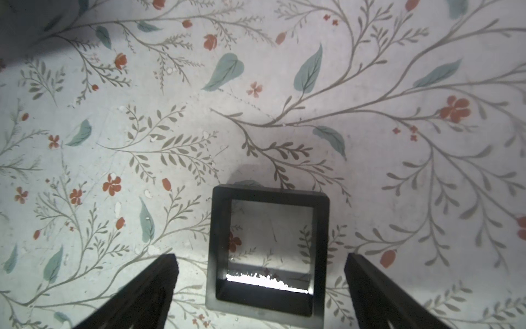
Question: Report the distance the black brooch box lies ahead of the fingertips along the gripper's heading. No need to be exact. Tell me briefly. If it isn't there, say "not visible".
Answer: Estimated 27 mm.

